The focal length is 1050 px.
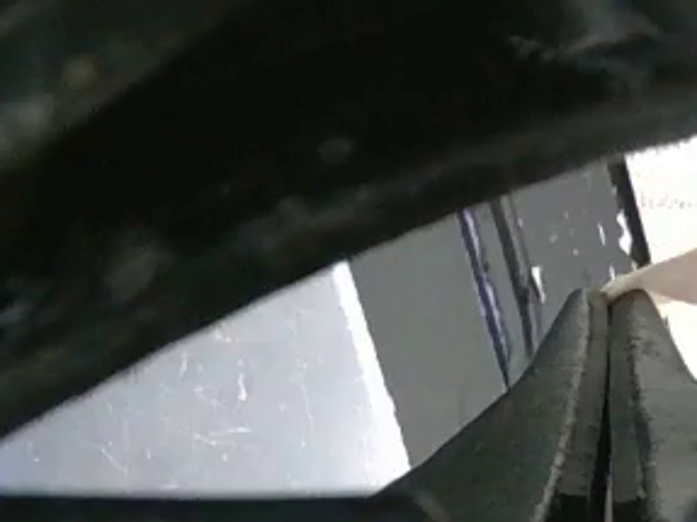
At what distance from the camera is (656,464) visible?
0.08 metres

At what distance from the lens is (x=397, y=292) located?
1.232ft

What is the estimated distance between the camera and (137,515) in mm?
37

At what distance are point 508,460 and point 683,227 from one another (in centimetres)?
22.0

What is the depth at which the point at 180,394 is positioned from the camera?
0.49 m

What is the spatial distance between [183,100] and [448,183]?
1.2 centimetres

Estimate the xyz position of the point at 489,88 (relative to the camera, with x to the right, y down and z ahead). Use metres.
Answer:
(0.007, -0.008, 0.049)

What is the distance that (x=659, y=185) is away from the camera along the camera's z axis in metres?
0.29

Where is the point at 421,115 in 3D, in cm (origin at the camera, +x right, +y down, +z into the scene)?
(0.3, -0.7, 4.9)

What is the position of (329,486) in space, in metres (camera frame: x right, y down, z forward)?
(-0.005, 0.090, 0.442)

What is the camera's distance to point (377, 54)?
0.05 meters

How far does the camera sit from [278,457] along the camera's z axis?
45.8 cm

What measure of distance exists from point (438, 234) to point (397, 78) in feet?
1.00

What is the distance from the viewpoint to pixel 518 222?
1.085ft

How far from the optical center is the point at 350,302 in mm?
395
